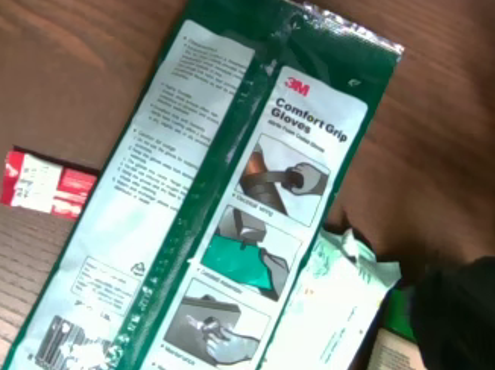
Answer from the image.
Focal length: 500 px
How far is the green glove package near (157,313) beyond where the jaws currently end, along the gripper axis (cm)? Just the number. 13.4
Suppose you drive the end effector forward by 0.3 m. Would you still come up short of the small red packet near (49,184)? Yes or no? no
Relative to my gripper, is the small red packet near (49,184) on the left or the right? left
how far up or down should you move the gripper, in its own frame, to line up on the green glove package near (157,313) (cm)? down by 15.4
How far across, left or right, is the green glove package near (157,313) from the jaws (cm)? left by 1.6
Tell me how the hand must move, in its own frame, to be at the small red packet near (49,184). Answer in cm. left by 8.4, down by 9.9 and forward by 18.3
